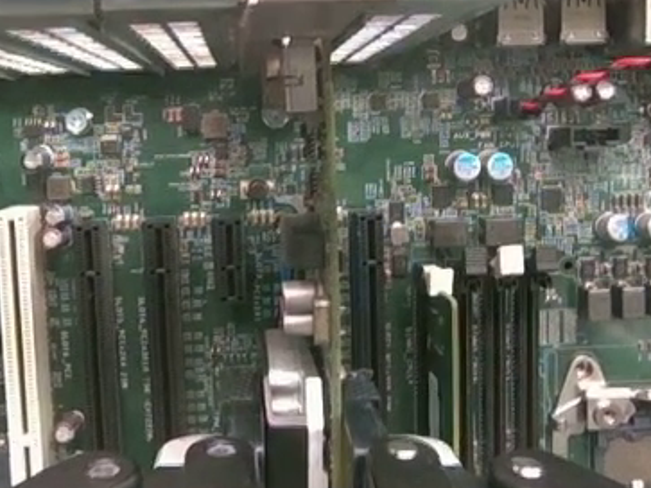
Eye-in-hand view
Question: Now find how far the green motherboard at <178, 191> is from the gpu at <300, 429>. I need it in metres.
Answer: about 0.094 metres

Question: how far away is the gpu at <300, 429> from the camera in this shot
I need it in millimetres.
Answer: about 142 millimetres

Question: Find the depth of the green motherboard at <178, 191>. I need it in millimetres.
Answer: about 210 millimetres

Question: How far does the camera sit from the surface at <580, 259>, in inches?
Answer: about 8.9 inches

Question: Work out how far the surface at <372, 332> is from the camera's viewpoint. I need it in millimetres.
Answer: about 218 millimetres

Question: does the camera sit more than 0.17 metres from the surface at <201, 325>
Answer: yes

